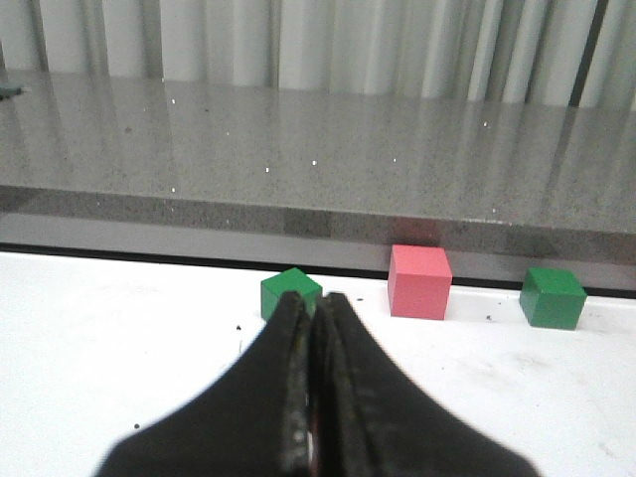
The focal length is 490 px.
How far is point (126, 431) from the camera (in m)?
0.403
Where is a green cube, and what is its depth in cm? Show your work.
Location: (553, 295)
Edges: (550, 327), (556, 269)
Size in the image = sqrt((556 - 550)^2 + (327 - 269)^2) = 58 px
Actual size: about 6.5 cm
Distance from the camera = focal length * actual size / size in the image = 490 * 6.5 / 58 = 54.9 cm
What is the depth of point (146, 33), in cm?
116.1
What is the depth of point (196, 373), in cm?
46.3
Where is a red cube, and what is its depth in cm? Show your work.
Location: (420, 275)
Edges: (417, 317), (422, 246)
Size in the image = sqrt((422 - 417)^2 + (317 - 246)^2) = 71 px
Actual size: about 8.1 cm
Distance from the camera = focal length * actual size / size in the image = 490 * 8.1 / 71 = 55.9 cm
